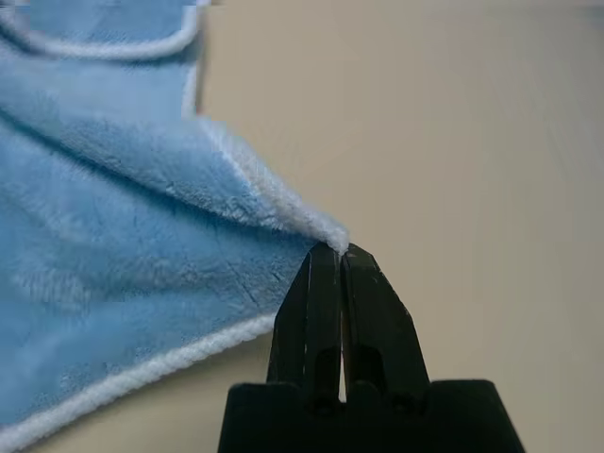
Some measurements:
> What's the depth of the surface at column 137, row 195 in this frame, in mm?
173 mm
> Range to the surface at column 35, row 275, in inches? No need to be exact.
6 in
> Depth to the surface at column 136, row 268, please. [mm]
163 mm
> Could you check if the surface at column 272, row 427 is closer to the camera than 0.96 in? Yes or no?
No
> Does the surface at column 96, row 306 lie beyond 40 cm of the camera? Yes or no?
No
